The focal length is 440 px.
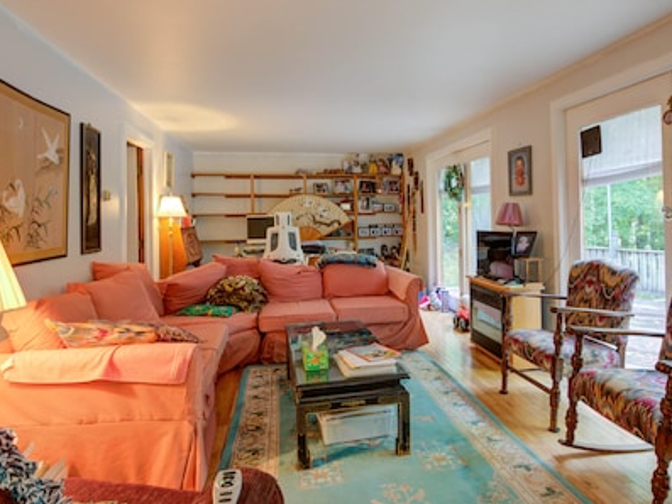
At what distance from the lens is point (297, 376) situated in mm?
2244

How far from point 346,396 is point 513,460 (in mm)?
858

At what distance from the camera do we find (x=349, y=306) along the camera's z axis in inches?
146

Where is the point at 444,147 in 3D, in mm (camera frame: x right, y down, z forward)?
(1362, -1305, 5211)

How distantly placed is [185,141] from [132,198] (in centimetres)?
162

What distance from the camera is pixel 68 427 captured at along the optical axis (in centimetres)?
185

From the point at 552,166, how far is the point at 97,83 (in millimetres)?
3447

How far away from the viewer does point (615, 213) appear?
275cm

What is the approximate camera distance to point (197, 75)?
3115 millimetres

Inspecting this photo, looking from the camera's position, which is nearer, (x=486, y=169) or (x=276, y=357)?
(x=276, y=357)

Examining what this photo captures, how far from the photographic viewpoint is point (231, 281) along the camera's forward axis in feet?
12.5

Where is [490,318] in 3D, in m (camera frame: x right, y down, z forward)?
(1.27, 0.53, 3.51)

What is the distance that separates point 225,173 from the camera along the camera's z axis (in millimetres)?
6625

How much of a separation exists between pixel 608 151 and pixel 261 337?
2.87 meters

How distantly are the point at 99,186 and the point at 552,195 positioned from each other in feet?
11.1

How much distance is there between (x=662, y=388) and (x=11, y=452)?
2.19 m

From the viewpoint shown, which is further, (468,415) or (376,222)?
(376,222)

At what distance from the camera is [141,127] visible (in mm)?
4191

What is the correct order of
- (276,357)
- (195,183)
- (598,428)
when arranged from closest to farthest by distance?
(598,428)
(276,357)
(195,183)

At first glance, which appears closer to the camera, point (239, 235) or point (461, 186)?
point (461, 186)

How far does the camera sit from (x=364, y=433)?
7.36 ft

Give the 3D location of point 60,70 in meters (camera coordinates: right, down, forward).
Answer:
(-1.69, -1.14, 2.75)

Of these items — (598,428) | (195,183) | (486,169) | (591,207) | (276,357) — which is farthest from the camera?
(195,183)
